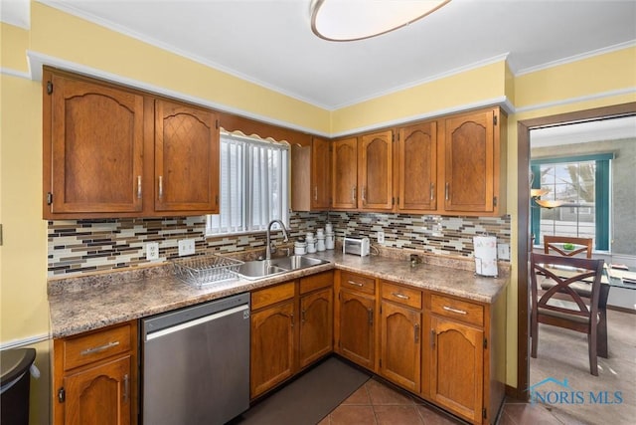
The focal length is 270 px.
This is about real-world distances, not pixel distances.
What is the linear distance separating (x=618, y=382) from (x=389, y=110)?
2.98m

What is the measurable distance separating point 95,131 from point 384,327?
7.74 feet

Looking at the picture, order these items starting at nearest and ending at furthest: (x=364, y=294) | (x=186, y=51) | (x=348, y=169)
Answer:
(x=186, y=51) < (x=364, y=294) < (x=348, y=169)

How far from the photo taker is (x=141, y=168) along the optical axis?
5.49ft

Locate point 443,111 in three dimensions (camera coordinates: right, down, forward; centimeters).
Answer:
(99, -79, 212)

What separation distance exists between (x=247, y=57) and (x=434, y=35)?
125 centimetres

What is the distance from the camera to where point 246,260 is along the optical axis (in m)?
2.54

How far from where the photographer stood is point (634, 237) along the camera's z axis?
3.51m

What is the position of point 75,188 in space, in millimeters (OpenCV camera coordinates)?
(-1313, -129, 1463)

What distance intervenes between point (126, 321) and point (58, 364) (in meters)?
0.27

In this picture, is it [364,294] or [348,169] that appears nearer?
[364,294]

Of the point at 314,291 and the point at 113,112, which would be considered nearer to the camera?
the point at 113,112

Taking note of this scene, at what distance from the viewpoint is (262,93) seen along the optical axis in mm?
2352

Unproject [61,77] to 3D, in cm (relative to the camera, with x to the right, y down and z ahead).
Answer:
(-135, -71, 142)

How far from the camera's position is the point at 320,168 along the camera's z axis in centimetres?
292

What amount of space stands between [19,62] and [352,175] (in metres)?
2.45

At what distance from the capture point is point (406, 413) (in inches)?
76.0

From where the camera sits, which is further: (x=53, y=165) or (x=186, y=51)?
(x=186, y=51)

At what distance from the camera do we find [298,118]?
2.65 meters

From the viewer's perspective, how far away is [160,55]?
176 cm

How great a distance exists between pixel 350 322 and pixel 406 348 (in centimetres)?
54

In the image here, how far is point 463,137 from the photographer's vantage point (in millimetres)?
2076

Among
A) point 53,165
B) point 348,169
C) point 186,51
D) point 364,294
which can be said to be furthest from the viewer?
point 348,169
